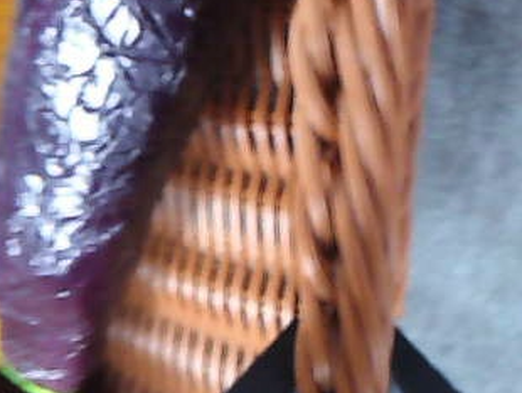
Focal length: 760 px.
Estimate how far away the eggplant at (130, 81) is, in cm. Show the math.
True size ~ 3.3 cm
Edge pixels: (16, 31), (196, 111)
Size in pixels = sqrt((196 - 16)**2 + (111 - 31)**2) = 197 px
Depth = focal length * true size / size in pixels = 760 * 3.3 / 197 = 12.7 cm
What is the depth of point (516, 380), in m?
0.176
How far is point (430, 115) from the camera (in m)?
0.173
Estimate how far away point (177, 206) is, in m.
0.183
